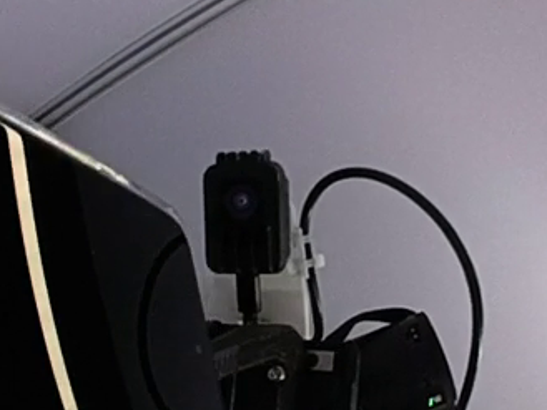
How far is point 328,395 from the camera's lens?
0.742 feet

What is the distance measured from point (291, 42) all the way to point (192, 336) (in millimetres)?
715

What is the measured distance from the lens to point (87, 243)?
10.9 centimetres

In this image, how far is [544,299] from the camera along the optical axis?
2.392 ft

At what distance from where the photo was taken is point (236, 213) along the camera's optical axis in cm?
24.5

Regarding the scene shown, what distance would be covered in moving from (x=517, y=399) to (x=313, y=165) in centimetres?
44.8

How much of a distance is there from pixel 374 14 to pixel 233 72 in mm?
223

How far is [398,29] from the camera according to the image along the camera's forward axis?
780 millimetres

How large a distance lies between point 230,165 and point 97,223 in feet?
0.438

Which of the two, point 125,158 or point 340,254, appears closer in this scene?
point 340,254

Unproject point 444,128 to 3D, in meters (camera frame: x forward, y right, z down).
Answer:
(0.764, 0.238, -0.108)

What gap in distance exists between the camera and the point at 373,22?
2.583ft

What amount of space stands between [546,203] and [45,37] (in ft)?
2.323

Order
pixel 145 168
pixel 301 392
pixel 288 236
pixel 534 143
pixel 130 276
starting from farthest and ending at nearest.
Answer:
1. pixel 145 168
2. pixel 534 143
3. pixel 288 236
4. pixel 301 392
5. pixel 130 276

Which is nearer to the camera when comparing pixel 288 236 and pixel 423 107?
pixel 288 236

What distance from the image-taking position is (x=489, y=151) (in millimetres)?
753

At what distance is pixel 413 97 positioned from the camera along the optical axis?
0.773 m

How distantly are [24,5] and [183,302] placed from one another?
0.570 m

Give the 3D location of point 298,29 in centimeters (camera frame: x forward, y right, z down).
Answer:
(80.5, 3.6, -25.8)

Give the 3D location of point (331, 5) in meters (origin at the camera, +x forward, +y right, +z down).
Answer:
(0.798, 0.085, -0.293)

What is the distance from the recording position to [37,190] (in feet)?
0.320

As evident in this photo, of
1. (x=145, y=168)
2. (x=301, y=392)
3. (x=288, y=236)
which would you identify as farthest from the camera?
(x=145, y=168)

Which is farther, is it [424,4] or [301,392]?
[424,4]
